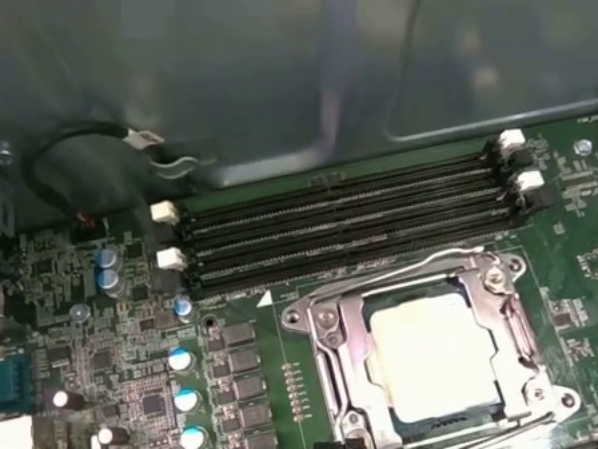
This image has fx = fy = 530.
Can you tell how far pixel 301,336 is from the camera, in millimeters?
205 mm
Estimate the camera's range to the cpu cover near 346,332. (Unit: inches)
7.9 in
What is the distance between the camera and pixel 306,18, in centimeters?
16.0 cm
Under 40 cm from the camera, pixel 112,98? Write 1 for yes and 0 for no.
1
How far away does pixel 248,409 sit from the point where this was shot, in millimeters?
188 mm
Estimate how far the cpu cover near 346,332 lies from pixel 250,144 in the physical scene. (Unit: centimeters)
8.3 cm
